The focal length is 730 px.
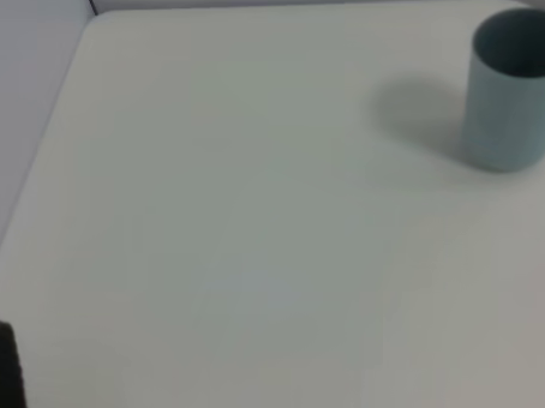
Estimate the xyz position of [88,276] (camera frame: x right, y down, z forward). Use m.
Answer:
(-0.126, 0.050, 0.502)

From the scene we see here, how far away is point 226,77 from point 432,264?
25.4 centimetres

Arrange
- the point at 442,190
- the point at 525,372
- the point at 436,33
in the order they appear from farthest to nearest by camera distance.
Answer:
the point at 436,33 > the point at 442,190 > the point at 525,372

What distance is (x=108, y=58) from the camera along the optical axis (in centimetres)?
66.0

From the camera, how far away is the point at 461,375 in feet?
1.388

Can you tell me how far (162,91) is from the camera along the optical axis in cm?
62.0

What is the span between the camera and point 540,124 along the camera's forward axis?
473 mm

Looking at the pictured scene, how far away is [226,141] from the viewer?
0.571m

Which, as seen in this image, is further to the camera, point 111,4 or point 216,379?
point 111,4

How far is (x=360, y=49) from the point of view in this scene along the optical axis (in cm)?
62.4

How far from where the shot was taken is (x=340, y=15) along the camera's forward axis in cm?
65.8

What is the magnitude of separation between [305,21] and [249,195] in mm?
209

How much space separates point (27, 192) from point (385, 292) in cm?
28.6

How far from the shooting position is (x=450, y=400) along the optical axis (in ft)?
1.359

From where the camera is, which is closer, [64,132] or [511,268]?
[511,268]

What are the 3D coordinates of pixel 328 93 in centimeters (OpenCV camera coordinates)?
(4.5, -9.0, 59.2)

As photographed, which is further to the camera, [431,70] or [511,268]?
[431,70]

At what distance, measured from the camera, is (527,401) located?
1.341ft

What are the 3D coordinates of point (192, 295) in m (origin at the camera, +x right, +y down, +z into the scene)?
(-0.053, 0.060, 0.481)

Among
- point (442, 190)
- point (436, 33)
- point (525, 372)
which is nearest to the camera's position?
point (525, 372)

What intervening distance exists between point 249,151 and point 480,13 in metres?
0.246

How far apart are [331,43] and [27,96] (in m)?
0.258

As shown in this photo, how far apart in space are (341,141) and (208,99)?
124 mm
